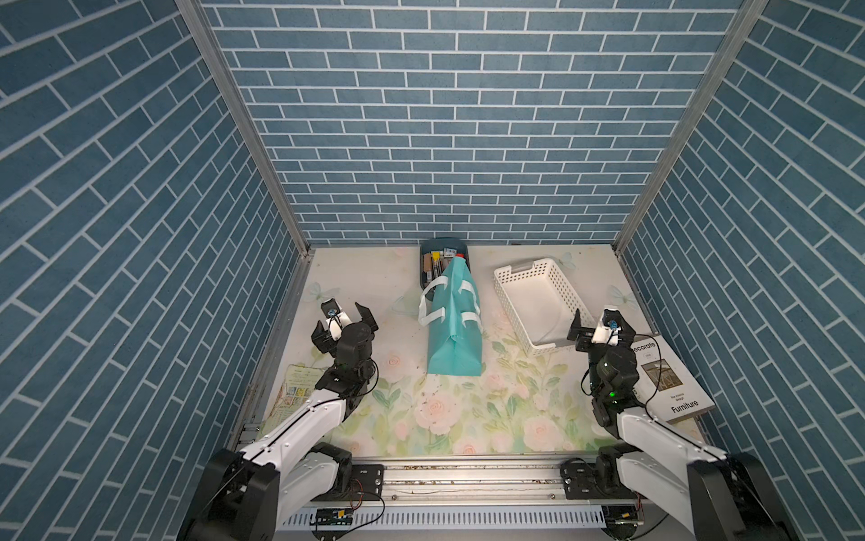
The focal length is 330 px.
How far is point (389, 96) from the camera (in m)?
0.864
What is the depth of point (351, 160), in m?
1.003
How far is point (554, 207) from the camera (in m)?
1.142
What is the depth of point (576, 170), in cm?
104.2
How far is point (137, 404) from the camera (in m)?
0.599
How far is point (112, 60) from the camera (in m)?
0.552
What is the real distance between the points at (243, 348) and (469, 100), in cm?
90.7
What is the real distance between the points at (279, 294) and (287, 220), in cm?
25.8
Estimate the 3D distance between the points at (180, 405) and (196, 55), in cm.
77.5
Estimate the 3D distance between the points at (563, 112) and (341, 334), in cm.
79.8
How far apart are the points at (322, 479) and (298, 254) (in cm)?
86.9
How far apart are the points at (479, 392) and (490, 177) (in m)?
0.647
